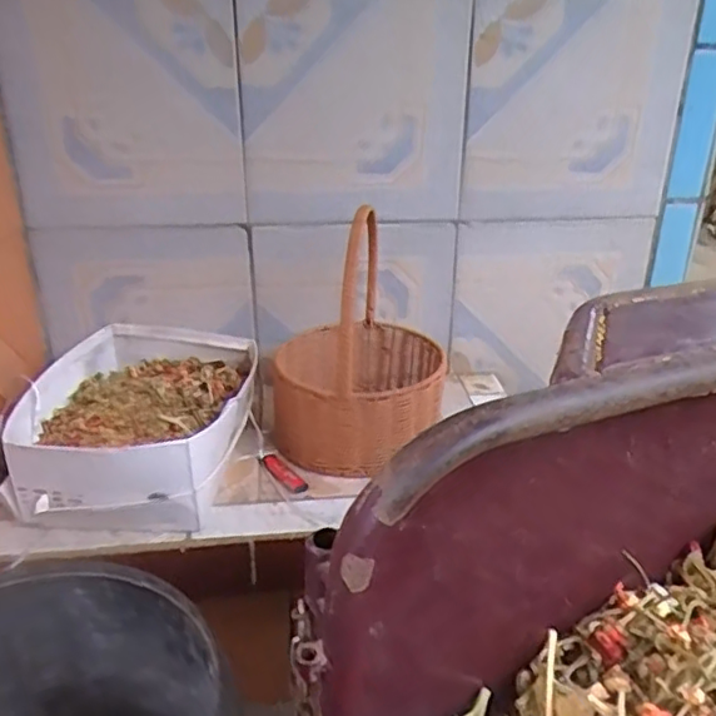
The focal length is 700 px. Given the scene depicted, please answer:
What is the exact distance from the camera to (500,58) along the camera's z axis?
90.8cm

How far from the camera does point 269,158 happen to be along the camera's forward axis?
3.162ft

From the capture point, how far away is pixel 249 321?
41.50 inches

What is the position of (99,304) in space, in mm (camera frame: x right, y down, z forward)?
(-372, -77, 1008)

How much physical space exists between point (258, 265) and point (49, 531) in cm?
45.4

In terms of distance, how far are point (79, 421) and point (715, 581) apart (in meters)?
0.66

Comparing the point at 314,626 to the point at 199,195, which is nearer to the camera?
the point at 314,626

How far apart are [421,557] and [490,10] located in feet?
2.52

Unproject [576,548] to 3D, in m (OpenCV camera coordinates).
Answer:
(0.117, 0.103, 0.376)

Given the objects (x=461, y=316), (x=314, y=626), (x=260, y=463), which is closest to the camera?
(x=314, y=626)

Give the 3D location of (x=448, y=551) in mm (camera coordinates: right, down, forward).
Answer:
(43, 91, 329)

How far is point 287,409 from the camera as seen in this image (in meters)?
0.86

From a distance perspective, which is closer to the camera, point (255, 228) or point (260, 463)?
point (260, 463)

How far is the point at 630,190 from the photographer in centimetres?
100.3

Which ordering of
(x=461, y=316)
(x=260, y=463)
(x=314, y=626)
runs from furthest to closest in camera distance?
(x=461, y=316) > (x=260, y=463) > (x=314, y=626)

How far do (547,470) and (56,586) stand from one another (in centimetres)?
45.6

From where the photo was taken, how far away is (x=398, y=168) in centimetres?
96.9

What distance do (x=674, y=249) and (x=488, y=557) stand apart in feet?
2.82

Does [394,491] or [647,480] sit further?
[647,480]

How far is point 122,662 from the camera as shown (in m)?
0.64

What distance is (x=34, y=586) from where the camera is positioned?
597 millimetres

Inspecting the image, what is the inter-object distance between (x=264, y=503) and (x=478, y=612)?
46.5cm

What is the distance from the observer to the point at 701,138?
979 millimetres
